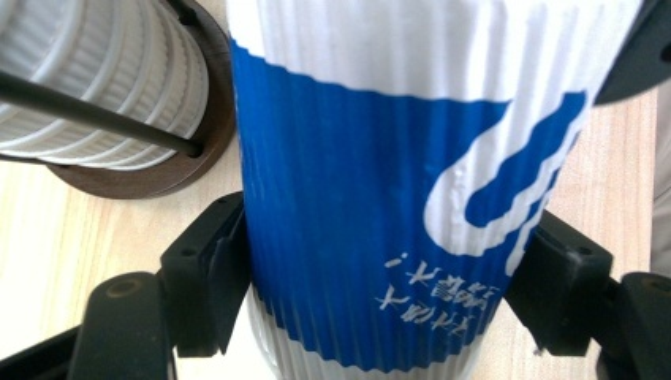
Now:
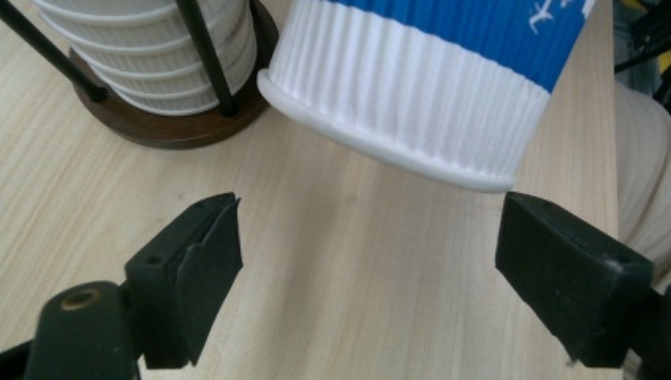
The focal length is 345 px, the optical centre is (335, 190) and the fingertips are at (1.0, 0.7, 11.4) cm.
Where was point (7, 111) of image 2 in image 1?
out of view
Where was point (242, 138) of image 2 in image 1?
[217, 171]
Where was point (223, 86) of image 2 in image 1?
[173, 138]
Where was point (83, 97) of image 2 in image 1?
[50, 166]
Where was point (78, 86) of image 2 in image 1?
[42, 164]
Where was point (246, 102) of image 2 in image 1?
[208, 136]
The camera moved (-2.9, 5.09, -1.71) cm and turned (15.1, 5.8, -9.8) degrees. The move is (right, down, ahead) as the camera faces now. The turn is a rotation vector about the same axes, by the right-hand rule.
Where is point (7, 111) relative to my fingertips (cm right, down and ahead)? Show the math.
In image 1: out of view, so can't triangulate
Estimated depth ≈ 17.3 cm
Right of the camera ≈ -16.7 cm
Down from the camera ≈ -4.0 cm
From the fingertips = (right, down, depth) − fingertips = (-16.7, -4.0, 17.3) − (1.0, 0.7, 11.4) = (-17.7, -4.7, 5.9) cm
Between the fingers? no
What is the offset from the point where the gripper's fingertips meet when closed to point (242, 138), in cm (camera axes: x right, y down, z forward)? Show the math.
In image 1: (217, 171)
Lens distortion: small
With the camera's turn undone = (217, 171) rotated by (-15.1, -5.8, 9.8) degrees = (172, 239)
Shift in y = 239 − 138 = 101 px
Pixels from centre = 239 − 190 = 49 px
Depth = (focal length × move down − pixels from centre × move ahead) ÷ shift = (345 × 5.09 − 49 × (-1.71)) ÷ 101 = (1756.05 − (-83.79)) ÷ 101 = 1839.84 ÷ 101 = 18.2 cm
Right of the camera = (x − centre x) × depth ÷ focal length = (242 − 335) × 18.2 ÷ 345 = -4.9 cm
Down from the camera = (y − centre y) × depth ÷ focal length = (138 − 190) × 18.2 ÷ 345 = -2.7 cm
From the fingertips = (right, down, depth) − fingertips = (-4.9, -2.7, 18.2) − (1.0, 0.7, 11.4) = (-5.9, -3.4, 6.8) cm
Between the fingers? no
